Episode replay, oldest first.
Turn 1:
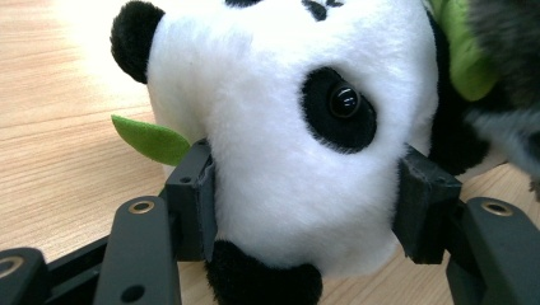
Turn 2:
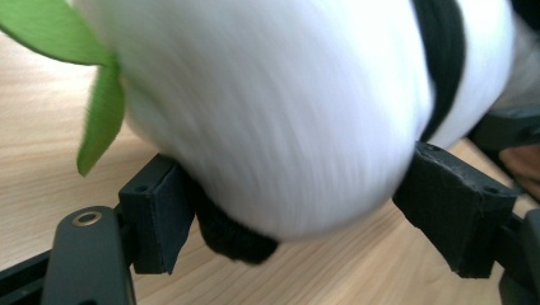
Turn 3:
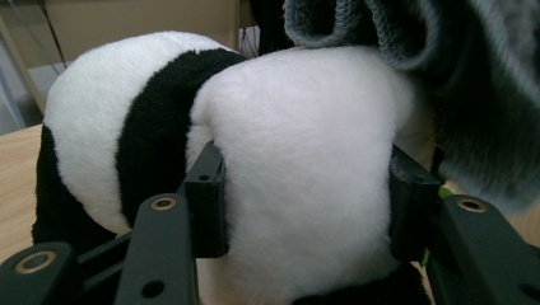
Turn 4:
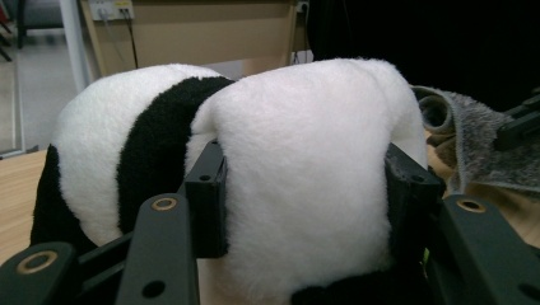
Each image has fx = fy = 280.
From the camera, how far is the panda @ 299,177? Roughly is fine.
3 inches
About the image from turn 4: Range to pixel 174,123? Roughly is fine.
4 inches
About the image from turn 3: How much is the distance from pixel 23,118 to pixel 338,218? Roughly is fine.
65 inches
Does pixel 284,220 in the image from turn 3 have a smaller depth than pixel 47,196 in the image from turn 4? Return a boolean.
True
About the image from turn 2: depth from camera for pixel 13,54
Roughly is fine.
7 inches
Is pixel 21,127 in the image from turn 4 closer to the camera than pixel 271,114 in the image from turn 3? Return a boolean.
False
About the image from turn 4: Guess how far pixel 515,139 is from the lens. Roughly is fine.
10 inches
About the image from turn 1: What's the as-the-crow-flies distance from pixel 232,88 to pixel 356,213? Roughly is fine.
2 inches
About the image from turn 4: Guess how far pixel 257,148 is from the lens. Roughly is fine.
3 inches
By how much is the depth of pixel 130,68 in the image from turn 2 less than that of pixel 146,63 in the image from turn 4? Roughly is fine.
54 inches
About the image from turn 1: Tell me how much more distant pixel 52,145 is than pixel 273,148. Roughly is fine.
3 inches
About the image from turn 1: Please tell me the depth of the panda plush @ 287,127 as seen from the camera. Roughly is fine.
3 inches
